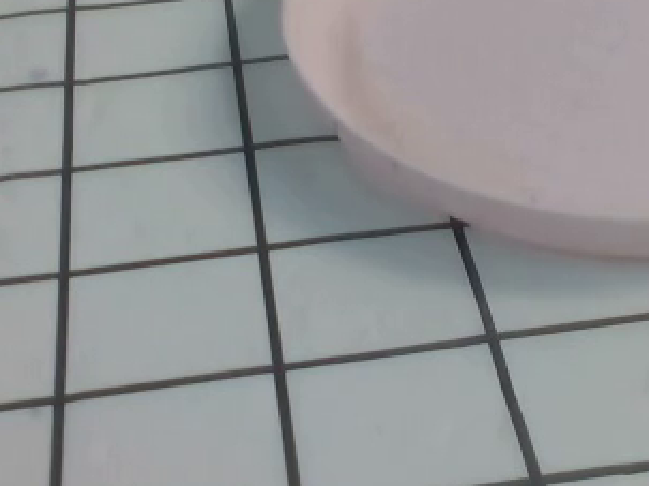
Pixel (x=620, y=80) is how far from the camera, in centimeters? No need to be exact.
Around 35 centimeters.
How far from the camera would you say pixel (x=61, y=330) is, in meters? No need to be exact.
Around 0.30 meters.
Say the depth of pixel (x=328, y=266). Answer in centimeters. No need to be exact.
Around 31 centimeters.
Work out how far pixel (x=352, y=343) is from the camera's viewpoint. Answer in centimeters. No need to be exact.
Around 29 centimeters.
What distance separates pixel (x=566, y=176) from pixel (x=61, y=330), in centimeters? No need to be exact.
Around 13 centimeters.
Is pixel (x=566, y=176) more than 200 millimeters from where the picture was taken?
Yes.
